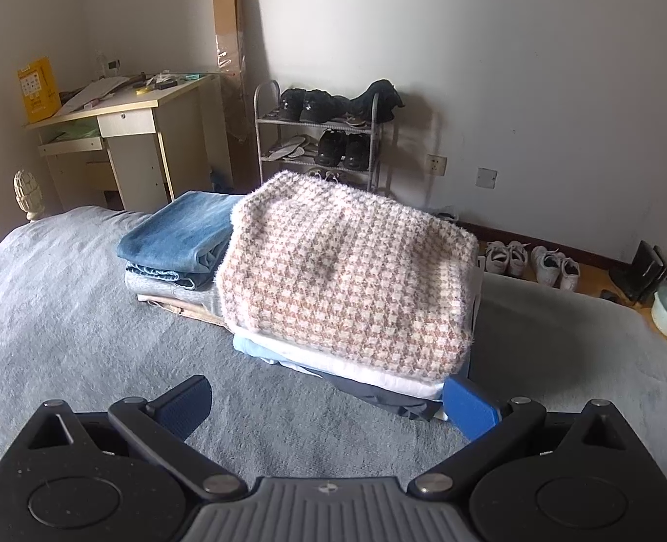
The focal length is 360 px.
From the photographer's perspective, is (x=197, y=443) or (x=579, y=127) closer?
(x=197, y=443)

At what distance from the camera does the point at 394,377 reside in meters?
0.377

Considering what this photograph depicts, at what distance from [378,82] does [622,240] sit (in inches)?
53.81

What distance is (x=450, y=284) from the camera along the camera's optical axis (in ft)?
1.271

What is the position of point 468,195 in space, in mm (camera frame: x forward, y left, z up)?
(1450, -578, 330)

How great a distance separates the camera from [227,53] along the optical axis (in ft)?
3.887

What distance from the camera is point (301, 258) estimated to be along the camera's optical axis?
384 millimetres

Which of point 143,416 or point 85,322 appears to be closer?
point 143,416

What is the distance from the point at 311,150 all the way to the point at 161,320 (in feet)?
3.352

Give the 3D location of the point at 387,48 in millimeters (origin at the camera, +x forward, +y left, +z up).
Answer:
(1152, -200, 831)

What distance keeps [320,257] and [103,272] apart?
1.586 ft

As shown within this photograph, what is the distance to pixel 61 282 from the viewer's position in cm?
57.0

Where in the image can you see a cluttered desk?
(136, 103)

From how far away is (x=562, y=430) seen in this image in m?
0.071

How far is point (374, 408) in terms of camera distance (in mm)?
424

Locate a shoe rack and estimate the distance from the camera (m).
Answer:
[327,137], 1.271 m

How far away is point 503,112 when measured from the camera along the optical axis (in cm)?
119.7

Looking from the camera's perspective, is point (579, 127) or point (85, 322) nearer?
point (85, 322)

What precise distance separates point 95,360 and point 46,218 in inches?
24.47
